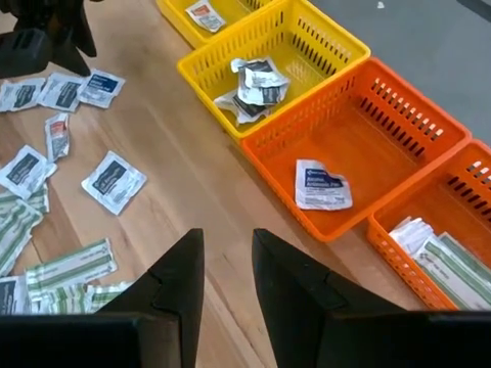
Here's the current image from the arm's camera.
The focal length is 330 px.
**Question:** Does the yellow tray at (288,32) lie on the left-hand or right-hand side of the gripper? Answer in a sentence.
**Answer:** Relative to the gripper, the yellow tray at (288,32) is on the right.

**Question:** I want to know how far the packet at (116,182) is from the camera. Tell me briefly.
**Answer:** The packet at (116,182) is at a depth of 13.9 inches.

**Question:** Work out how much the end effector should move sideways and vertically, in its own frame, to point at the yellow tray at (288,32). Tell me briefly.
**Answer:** It's 3.5 inches right and 3.4 inches up.

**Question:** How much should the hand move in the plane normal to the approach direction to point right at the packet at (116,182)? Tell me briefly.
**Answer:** You'd move 4.0 inches left and 2.6 inches down.

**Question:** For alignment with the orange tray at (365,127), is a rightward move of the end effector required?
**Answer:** yes

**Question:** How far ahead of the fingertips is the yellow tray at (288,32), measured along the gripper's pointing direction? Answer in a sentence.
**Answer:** Counting only the direction the gripper points, the yellow tray at (288,32) is ahead of the jaw tips by 12.6 inches.

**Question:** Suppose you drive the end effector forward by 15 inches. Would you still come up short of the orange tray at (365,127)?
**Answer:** no

